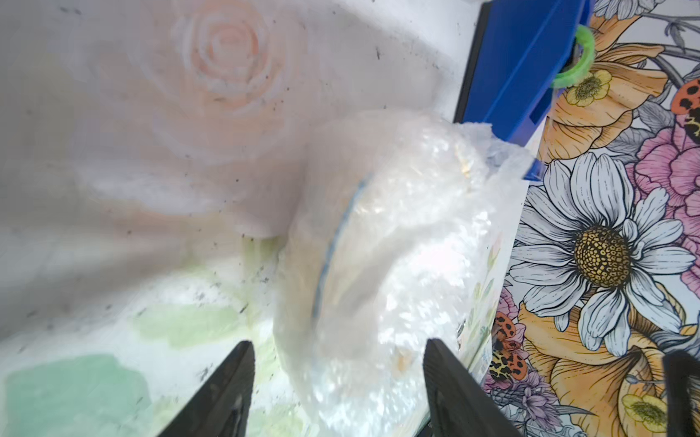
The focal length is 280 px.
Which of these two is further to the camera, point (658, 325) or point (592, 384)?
point (592, 384)

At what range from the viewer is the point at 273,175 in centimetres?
12.0

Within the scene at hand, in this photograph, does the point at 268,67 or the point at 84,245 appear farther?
the point at 268,67

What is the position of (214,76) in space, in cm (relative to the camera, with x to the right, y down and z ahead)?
(-4.6, -4.5, 9.1)

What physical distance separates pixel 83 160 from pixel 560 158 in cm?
68.7

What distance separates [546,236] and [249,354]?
657 mm

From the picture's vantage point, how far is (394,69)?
0.507 ft

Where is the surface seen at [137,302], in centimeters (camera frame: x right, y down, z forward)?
(-7.4, 2.7, 9.7)

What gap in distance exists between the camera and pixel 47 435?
0.09 meters

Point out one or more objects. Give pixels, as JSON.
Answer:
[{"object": "bowl", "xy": [332, 244]}]

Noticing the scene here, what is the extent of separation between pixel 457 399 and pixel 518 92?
0.20m

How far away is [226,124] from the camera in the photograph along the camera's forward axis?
98 mm

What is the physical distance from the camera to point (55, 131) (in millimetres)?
69

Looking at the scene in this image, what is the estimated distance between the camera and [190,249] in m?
0.10

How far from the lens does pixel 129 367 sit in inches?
4.01

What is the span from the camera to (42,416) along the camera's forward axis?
0.09 m

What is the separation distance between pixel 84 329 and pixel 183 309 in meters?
0.03

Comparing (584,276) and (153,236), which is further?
(584,276)
